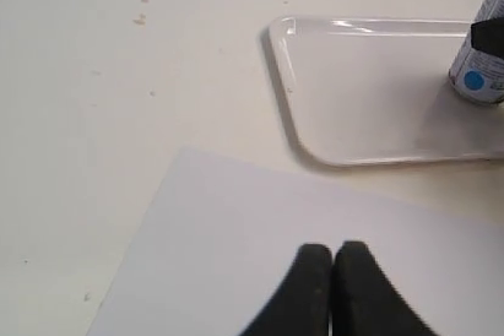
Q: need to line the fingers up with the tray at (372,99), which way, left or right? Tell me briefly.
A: Going by the photo, right.
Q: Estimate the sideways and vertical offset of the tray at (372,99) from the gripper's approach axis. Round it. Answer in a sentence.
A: The sideways and vertical offset from the gripper's axis to the tray at (372,99) is 1 inch to the right and 3 inches down.
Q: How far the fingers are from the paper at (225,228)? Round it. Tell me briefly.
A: About 12 inches from the paper.
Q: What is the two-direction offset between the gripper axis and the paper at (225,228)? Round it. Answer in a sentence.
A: The gripper should go 3 inches to the left and 5 inches down.
